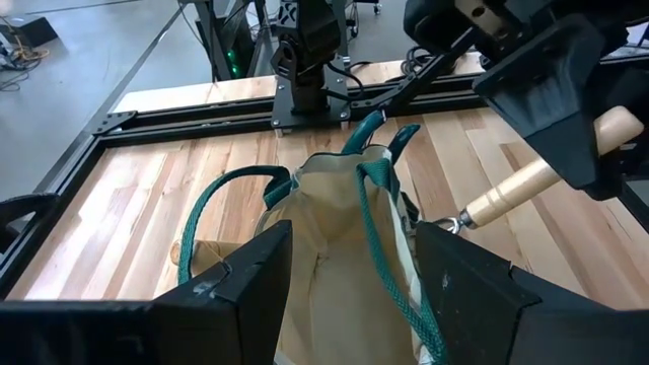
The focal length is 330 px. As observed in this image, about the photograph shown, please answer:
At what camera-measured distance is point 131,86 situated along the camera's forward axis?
99.35 inches

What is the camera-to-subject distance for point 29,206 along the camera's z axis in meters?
0.448

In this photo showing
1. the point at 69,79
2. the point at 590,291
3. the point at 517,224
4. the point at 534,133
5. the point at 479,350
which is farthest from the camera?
the point at 69,79

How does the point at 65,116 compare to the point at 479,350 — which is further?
the point at 65,116

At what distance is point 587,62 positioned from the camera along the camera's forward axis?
162 mm

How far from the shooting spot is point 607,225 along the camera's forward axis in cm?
35.5

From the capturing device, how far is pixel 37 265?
41.2 cm

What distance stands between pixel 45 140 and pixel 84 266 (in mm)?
2511

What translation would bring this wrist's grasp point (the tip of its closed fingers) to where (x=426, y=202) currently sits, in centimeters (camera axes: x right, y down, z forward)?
(11.4, 0.2, 30.0)

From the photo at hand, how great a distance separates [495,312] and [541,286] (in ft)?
0.033

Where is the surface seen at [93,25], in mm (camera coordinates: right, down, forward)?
(-2690, -1843, 3751)

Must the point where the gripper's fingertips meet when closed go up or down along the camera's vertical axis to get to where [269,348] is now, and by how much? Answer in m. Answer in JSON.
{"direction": "down", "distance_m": 0.020}

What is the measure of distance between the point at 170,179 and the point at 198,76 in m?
2.259

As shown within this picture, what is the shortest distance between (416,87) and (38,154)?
260.5 centimetres

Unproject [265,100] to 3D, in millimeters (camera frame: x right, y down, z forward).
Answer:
(-110, -151, 589)

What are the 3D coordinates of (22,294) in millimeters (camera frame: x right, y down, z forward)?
(-359, 129, 385)

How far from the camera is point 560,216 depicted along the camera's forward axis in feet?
1.217

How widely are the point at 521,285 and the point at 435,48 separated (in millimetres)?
161

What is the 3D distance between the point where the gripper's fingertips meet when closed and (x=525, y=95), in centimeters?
14.2

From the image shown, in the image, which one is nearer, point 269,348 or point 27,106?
point 269,348

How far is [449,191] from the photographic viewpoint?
0.416m

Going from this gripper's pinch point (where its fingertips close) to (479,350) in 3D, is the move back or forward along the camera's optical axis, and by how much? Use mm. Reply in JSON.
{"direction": "back", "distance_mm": 39}

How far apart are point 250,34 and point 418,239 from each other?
7.942 ft

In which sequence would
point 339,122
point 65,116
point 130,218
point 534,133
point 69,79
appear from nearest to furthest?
point 534,133, point 130,218, point 339,122, point 65,116, point 69,79

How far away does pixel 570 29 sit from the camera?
15.8 centimetres

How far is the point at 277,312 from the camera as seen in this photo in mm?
85

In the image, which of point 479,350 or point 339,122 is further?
point 339,122
